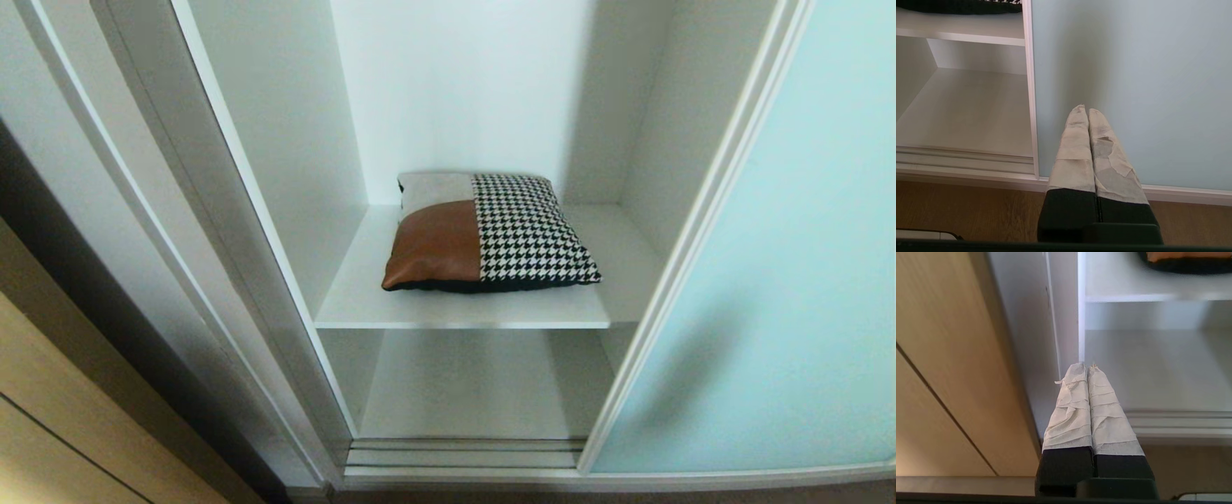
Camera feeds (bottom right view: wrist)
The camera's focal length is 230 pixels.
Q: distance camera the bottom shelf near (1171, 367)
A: 107.6 centimeters
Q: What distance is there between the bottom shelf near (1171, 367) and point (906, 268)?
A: 107.6 centimeters
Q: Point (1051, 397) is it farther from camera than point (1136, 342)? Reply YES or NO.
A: NO
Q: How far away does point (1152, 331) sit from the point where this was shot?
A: 123.7 centimeters
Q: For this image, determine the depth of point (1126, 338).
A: 121.4 centimeters
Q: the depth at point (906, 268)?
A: 23.1 centimeters
